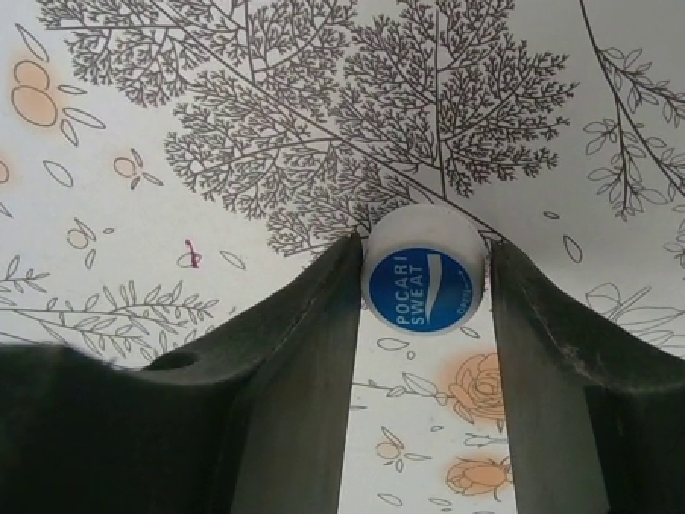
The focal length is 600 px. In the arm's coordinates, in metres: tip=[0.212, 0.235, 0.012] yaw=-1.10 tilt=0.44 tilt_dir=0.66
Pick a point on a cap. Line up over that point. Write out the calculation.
Cap: at (422, 283)
Spot straight below the gripper: (425, 252)
Gap right in the picture: about 0.001 m
Gap up in the picture: about 0.002 m
Picture right, in the arm's axes = (cos(yaw), sin(yaw)) = (cos(-1.10), sin(-1.10)) = (0.454, -0.891)
Picture up, in the arm's axes = (-sin(yaw), cos(yaw)) = (0.891, 0.454)
Move = gap right * picture right + gap up * picture up = 0.001 * (0.454, -0.891) + 0.002 * (0.891, 0.454) = (0.002, 0.000) m
Target = tip + move = (0.212, 0.235) + (0.002, 0.000) = (0.214, 0.235) m
Length of the move = sqrt(0.002^2 + 0.000^2) = 0.002 m
Lined up before the move (within 0.02 m)? 0.002 < 0.02, so yes
